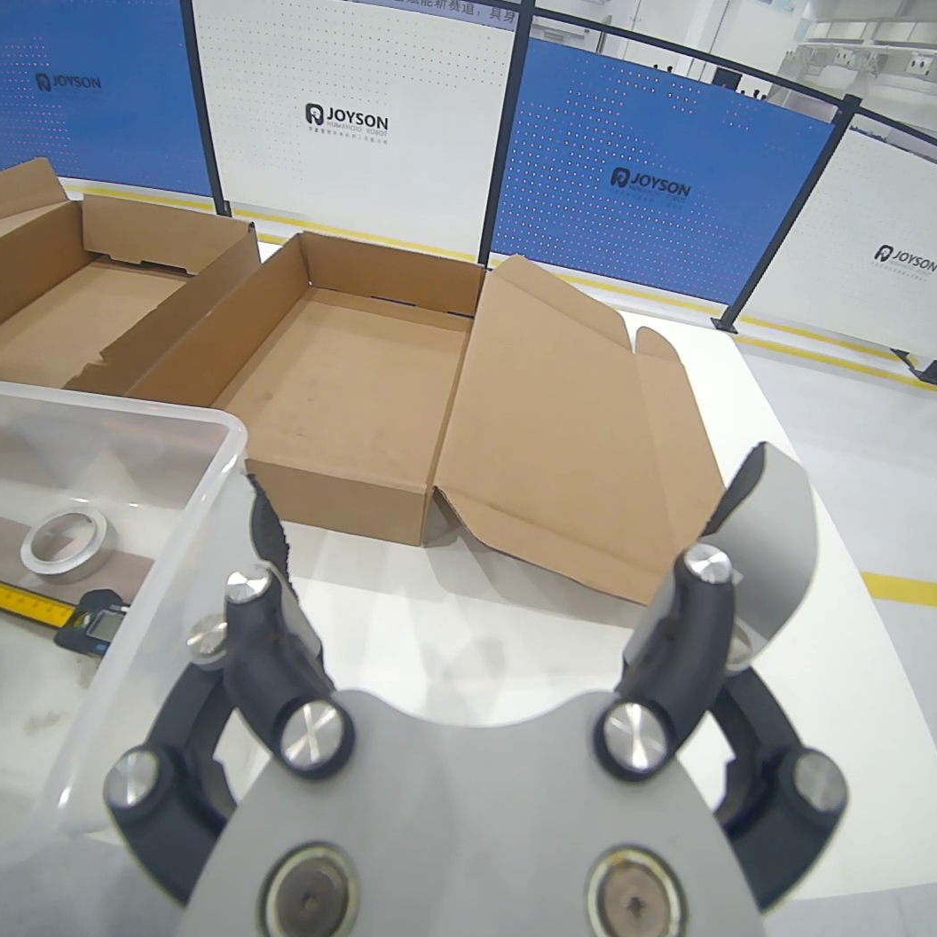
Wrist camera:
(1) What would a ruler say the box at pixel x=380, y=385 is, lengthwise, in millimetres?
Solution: Estimated 483mm.
